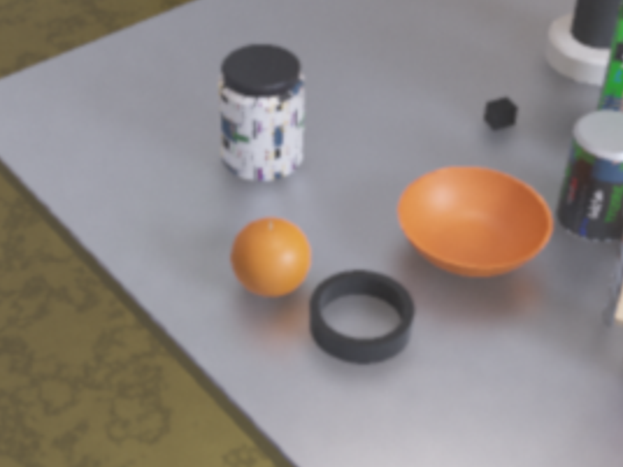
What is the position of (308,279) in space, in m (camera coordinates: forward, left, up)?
(1.091, 0.004, -0.044)

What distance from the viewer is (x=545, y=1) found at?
4.812 feet

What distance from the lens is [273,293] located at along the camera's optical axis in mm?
1047

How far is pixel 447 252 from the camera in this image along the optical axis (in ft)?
3.667

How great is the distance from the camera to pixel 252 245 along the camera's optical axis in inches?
40.64

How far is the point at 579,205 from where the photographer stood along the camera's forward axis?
3.659 ft

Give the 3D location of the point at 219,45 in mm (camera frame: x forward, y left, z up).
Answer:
(1381, 112, 229)

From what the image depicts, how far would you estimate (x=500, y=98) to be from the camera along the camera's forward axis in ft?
4.162

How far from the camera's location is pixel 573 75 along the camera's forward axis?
133.2 cm

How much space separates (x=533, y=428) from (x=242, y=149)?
40.3cm

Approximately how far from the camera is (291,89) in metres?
1.132

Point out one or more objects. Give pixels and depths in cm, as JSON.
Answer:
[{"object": "can", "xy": [603, 175], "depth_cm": 108.0}]
